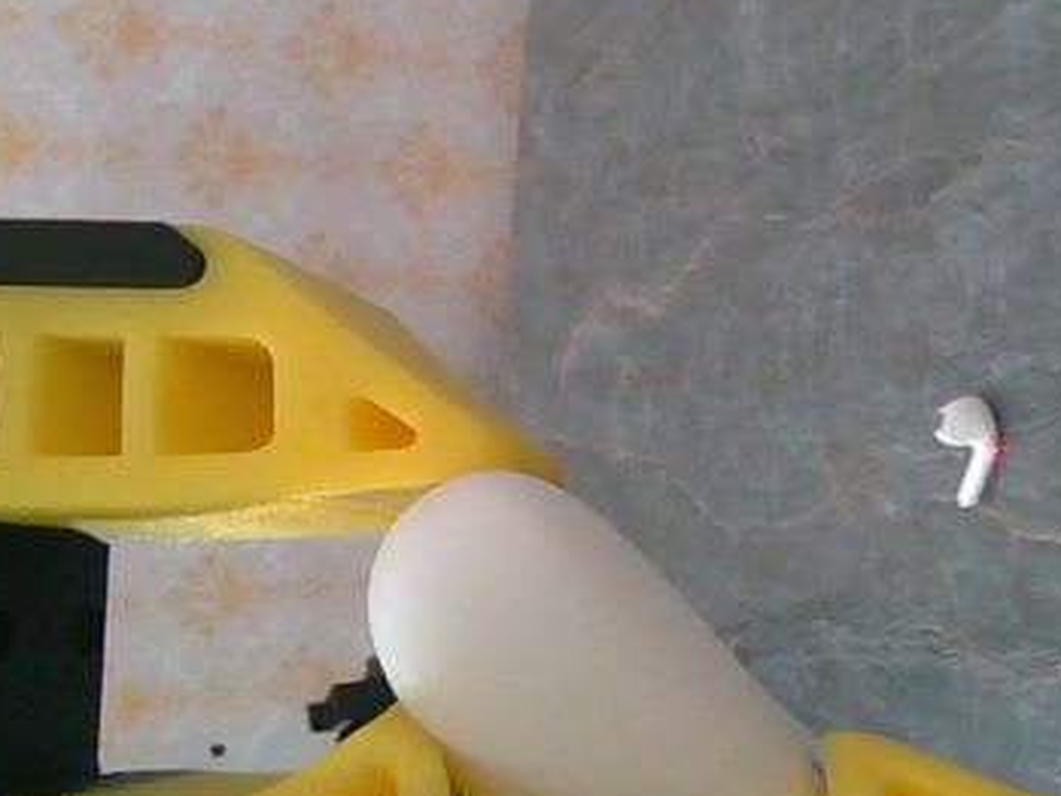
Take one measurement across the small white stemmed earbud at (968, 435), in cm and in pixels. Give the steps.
Real size ~ 2.7 cm
Endpoints: (956, 399), (986, 485)
Apparent size = sqrt((986 - 956)**2 + (485 - 399)**2) = 91 px
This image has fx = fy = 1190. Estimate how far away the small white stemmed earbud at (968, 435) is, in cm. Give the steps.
Depth = focal length * real size / apparent size = 1190 * 2.7 / 91 = 35.3 cm
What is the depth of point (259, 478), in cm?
10.3
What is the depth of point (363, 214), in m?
0.759
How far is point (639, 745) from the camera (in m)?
0.082
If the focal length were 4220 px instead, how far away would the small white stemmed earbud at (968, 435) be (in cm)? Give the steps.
Depth = focal length * real size / apparent size = 4220 * 2.7 / 91 = 125.2 cm
